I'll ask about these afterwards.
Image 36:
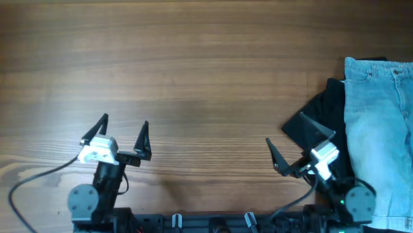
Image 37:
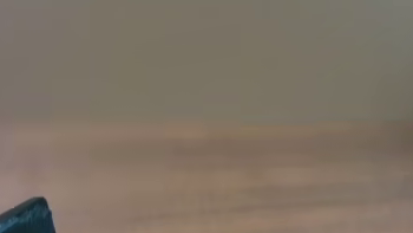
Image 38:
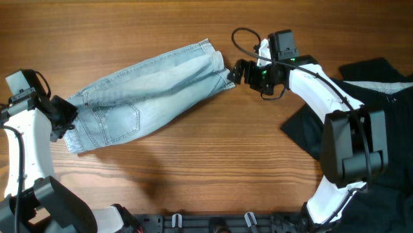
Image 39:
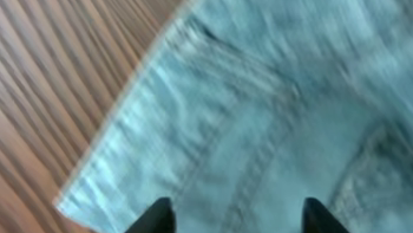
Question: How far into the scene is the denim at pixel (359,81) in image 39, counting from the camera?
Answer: Around 19.1 cm.

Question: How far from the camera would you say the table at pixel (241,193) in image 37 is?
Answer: Around 52.3 cm.

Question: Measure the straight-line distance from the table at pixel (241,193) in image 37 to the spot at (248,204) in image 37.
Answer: Around 2.3 cm.

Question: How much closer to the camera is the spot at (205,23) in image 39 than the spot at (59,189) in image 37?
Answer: 32.1 cm.

